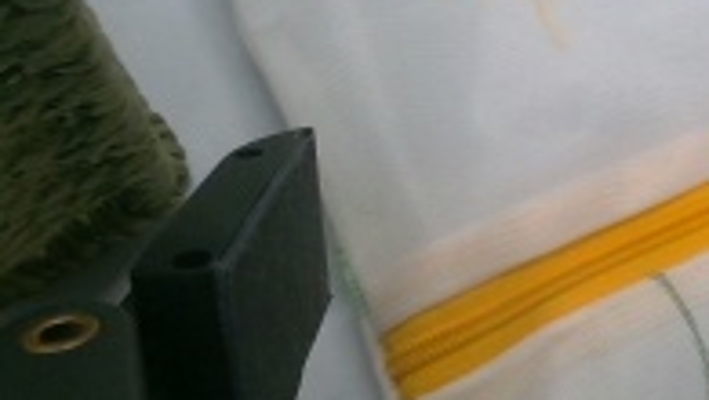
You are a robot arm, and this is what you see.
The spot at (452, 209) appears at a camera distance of 5.6 inches.
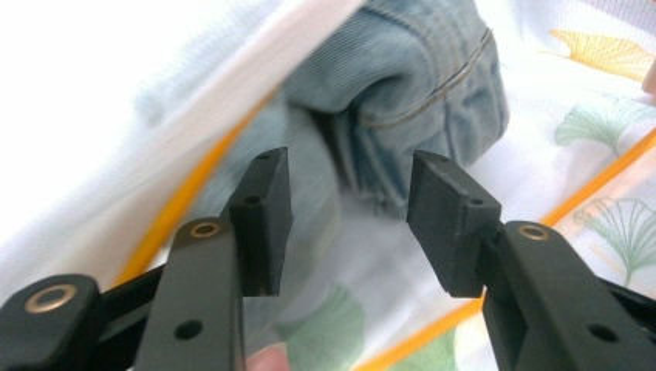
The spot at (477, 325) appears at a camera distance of 5.6 inches.
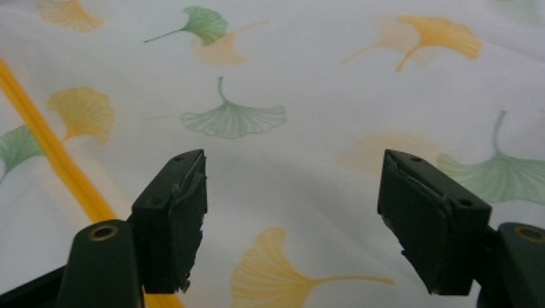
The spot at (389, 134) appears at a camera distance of 7.2 inches.
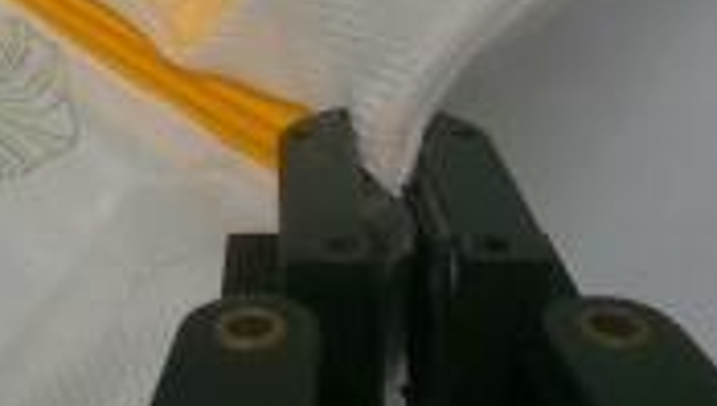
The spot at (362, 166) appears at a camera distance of 3.9 inches.
